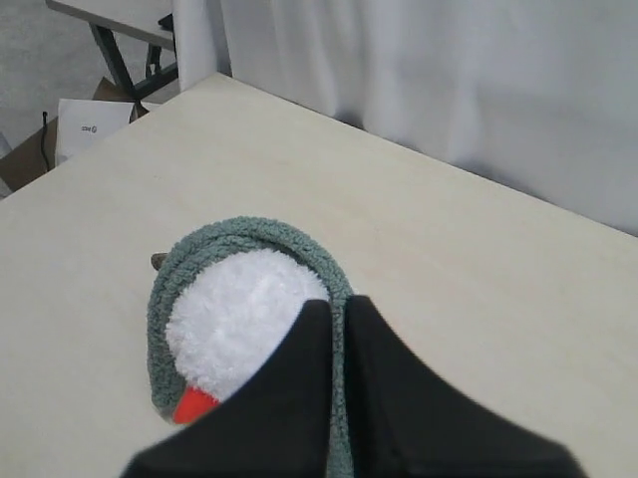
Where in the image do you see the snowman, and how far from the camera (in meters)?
[235,318], 0.288 meters

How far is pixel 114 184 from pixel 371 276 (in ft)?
1.180

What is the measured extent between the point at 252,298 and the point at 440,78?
1.303ft

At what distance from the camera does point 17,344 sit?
0.480 metres

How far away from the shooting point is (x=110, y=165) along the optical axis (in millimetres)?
669

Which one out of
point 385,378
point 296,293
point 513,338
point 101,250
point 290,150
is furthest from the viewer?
point 290,150

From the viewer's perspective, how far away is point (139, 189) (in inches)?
24.87

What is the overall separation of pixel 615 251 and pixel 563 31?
23.6cm

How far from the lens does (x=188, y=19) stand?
2.404 feet

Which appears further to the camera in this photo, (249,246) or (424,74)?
(424,74)

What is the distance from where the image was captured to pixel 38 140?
4.311 feet

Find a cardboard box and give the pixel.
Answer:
(90,123)

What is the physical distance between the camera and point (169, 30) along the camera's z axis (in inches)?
37.81

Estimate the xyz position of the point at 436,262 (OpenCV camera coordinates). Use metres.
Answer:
(0.127, 0.047, 0.528)

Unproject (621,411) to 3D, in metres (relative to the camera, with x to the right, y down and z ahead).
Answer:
(0.251, 0.159, 0.409)

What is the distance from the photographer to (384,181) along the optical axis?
62.4 cm

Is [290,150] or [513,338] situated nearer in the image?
[513,338]

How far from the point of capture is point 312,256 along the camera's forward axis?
1.107 feet

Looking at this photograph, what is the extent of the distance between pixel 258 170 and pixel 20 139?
1.961m
